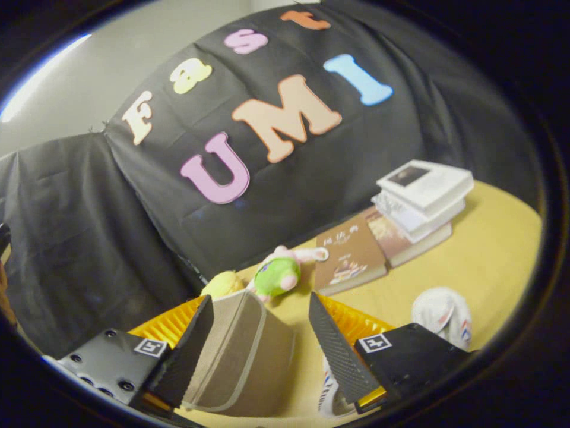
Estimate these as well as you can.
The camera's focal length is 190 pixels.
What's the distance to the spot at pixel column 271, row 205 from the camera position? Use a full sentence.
The range from the camera to the spot at pixel column 271, row 205 is 86.4 cm.
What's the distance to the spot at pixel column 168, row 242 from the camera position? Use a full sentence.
The range from the camera to the spot at pixel column 168, row 242 is 92.1 cm.
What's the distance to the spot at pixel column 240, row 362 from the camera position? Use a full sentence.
The range from the camera to the spot at pixel column 240, row 362 is 17.3 cm.
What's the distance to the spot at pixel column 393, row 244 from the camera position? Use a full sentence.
The range from the camera to the spot at pixel column 393, row 244 is 39.5 cm.
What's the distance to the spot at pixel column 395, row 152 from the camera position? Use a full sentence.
The range from the camera to the spot at pixel column 395, row 152 is 66.5 cm.
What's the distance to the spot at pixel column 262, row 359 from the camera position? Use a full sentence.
The range from the camera to the spot at pixel column 262, row 359 is 20.7 cm.
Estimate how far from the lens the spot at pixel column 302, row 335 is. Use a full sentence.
The spot at pixel column 302, row 335 is at a depth of 32.1 cm.
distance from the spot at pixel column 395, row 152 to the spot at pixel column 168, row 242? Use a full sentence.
The direct distance between the spot at pixel column 395, row 152 and the spot at pixel column 168, row 242 works out to 121.3 cm.
